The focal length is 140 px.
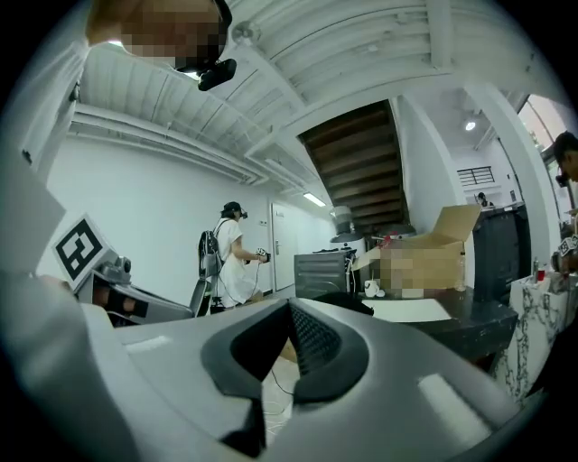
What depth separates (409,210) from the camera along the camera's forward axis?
2.11 metres

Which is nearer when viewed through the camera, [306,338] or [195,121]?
[306,338]

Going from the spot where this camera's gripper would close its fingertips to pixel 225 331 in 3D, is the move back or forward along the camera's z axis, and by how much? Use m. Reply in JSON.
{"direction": "back", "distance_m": 0.053}

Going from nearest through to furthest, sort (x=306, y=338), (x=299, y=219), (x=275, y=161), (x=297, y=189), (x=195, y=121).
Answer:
(x=306, y=338), (x=195, y=121), (x=275, y=161), (x=297, y=189), (x=299, y=219)

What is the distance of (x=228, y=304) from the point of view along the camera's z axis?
111.7 centimetres

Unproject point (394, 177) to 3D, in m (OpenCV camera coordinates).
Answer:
(1.769, -0.872, 1.860)

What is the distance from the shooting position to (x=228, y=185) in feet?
7.49

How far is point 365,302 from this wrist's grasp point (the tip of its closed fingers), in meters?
0.86

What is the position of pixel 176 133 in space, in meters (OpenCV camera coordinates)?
(-1.352, -1.157, 1.166)

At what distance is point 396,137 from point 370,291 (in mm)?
1971

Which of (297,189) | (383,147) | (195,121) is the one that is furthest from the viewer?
(297,189)

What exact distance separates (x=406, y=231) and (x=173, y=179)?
3.24 m

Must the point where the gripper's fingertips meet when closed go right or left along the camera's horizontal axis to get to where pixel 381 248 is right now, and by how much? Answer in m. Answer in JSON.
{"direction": "right", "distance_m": 0.840}

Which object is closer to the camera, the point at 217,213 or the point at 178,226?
the point at 178,226

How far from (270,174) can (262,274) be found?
2.00 m

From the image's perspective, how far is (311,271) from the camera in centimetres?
124.5

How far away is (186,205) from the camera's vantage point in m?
1.68

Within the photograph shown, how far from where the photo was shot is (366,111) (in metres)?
1.28

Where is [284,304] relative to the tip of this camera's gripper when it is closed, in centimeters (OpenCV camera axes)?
(0.5, 0.2, -1.4)

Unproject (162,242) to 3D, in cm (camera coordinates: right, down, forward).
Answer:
(-159.7, 16.4, 135.8)

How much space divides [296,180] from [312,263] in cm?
217.2

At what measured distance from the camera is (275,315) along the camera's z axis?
82 mm

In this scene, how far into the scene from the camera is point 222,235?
1.19m

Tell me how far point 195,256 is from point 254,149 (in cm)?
173.6

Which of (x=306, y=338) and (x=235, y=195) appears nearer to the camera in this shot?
(x=306, y=338)

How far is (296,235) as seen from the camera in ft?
12.28

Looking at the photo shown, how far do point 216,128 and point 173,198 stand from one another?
1148 millimetres
